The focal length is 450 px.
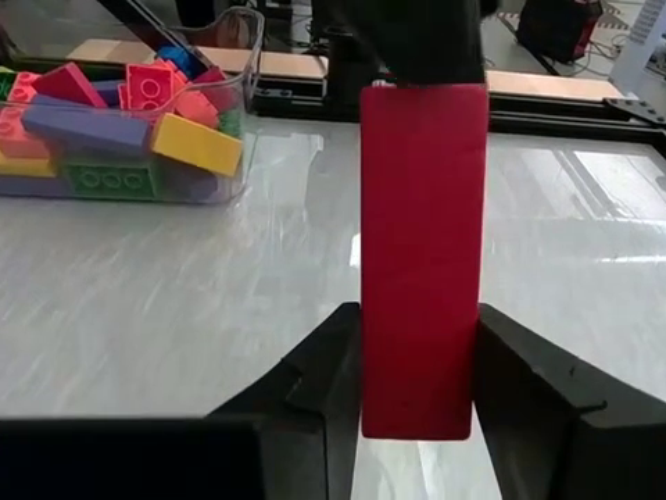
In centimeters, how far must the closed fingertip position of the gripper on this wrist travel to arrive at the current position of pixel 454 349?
1.6

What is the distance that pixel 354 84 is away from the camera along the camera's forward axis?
1.524ft

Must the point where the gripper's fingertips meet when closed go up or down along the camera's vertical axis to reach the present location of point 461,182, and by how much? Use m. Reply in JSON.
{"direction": "up", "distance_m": 0.032}

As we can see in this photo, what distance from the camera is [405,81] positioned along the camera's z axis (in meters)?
0.09

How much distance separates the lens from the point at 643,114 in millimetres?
509

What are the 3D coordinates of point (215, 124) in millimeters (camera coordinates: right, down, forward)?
(-91, -98, 359)

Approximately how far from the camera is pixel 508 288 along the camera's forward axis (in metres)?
0.33

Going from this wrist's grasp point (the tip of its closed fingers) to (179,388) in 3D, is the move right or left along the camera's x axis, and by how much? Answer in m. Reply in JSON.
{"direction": "left", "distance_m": 0.102}

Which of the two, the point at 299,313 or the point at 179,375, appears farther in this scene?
the point at 299,313

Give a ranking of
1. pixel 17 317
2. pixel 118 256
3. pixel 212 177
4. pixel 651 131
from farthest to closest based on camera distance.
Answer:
pixel 651 131 → pixel 212 177 → pixel 118 256 → pixel 17 317

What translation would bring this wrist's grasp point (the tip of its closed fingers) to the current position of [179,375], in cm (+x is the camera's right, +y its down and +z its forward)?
(-10.4, 5.3, 15.2)

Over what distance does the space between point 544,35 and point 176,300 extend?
10.751 ft

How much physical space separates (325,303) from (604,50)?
3.40m

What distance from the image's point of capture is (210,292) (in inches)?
12.09

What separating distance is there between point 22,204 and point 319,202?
0.742 ft

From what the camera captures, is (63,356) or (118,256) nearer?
(63,356)

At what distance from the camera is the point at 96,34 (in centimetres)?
55.7

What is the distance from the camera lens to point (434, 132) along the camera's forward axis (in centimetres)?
8.8

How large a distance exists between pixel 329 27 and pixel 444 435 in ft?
1.42

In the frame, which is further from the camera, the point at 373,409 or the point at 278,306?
the point at 278,306

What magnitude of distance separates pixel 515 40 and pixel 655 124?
3.00 metres

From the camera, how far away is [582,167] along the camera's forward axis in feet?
1.51

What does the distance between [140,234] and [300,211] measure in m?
0.12

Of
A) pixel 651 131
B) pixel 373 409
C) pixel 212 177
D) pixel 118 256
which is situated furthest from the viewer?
pixel 651 131

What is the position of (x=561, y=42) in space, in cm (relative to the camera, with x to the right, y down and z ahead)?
(144.8, -131.6, 275.2)

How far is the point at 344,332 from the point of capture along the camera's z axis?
0.288 ft

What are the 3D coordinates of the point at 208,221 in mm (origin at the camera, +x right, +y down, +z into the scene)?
(-96, -22, 360)
